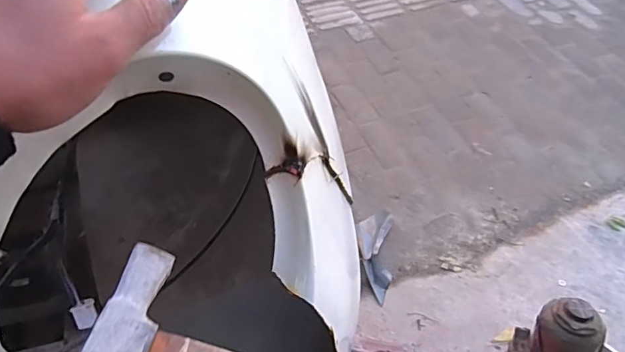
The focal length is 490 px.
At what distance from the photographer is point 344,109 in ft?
5.03

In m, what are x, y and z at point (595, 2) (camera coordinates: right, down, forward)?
(1.173, -0.717, 2.021)

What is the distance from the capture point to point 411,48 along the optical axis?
1790 millimetres

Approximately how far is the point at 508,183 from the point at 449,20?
808 mm

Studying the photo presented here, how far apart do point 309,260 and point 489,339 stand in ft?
2.70

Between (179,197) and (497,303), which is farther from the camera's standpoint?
(497,303)

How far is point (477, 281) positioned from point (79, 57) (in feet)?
3.72

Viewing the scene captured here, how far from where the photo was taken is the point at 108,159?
60.6 centimetres

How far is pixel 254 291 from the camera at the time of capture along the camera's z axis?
647 mm

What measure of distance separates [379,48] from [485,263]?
0.90 metres

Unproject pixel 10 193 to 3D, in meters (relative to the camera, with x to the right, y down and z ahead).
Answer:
(-0.173, 0.010, 0.280)

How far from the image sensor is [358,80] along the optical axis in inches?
65.20

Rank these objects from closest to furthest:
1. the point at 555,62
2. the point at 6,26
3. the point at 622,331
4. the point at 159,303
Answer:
the point at 6,26, the point at 159,303, the point at 622,331, the point at 555,62

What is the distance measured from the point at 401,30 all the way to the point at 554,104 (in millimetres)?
614

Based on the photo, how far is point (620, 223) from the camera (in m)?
1.31

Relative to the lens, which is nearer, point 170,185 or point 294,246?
point 294,246

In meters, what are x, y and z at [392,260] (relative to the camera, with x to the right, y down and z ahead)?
(0.203, 0.214, 1.238)

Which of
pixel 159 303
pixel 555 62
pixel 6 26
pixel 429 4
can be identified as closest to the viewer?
pixel 6 26

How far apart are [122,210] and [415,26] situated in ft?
5.12

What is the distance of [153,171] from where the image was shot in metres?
0.62

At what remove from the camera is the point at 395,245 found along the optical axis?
126.9 centimetres

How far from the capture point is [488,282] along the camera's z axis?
1191mm

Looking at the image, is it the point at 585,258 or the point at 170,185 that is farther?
the point at 585,258
